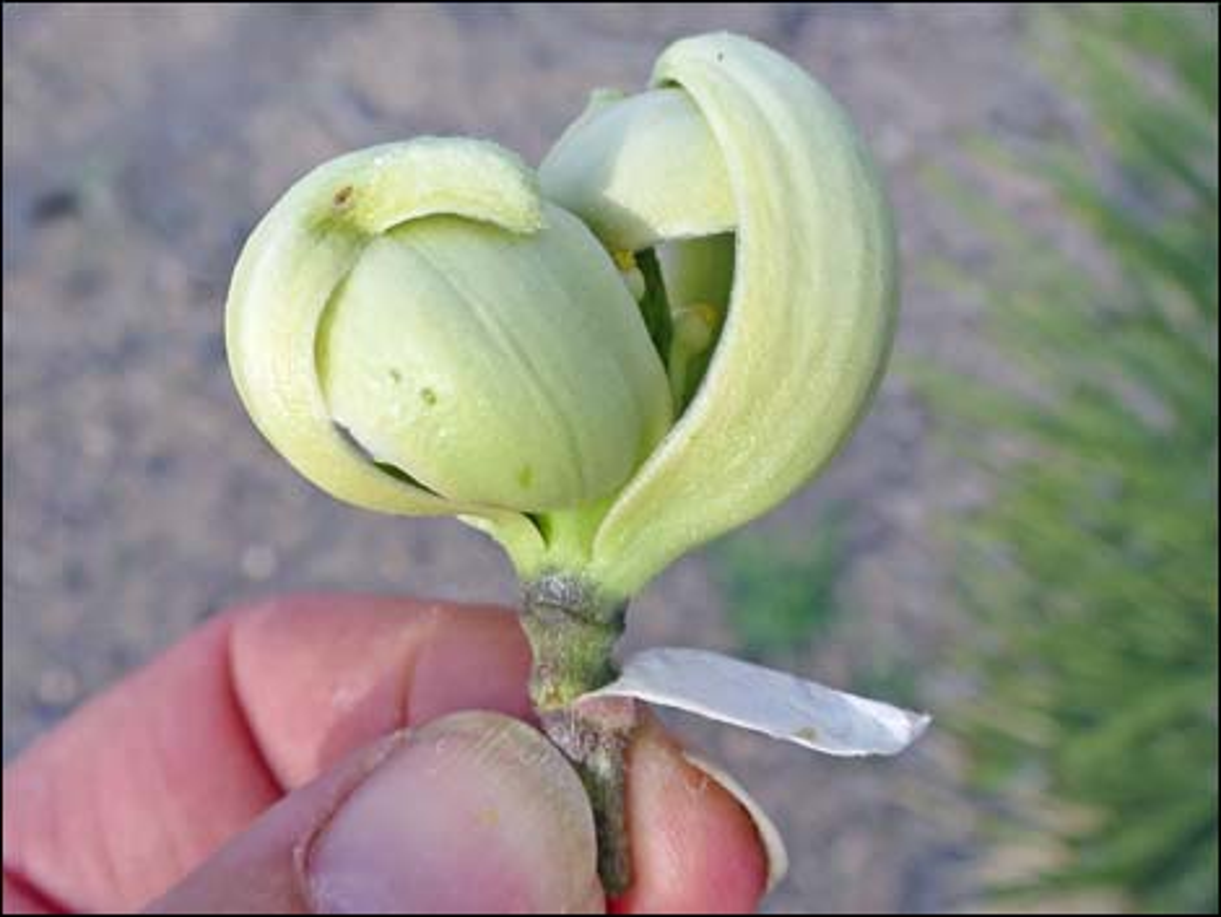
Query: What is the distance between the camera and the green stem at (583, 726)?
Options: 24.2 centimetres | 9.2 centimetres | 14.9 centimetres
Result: 14.9 centimetres
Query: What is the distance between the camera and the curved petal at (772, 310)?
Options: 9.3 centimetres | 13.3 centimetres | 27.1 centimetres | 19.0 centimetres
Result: 13.3 centimetres
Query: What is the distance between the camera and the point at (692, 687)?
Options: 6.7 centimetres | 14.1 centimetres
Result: 14.1 centimetres
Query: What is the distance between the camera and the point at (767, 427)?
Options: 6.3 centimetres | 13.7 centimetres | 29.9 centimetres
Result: 13.7 centimetres
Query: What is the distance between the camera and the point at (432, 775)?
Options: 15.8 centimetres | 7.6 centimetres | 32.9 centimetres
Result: 15.8 centimetres
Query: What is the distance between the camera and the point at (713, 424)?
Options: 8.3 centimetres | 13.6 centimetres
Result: 13.6 centimetres
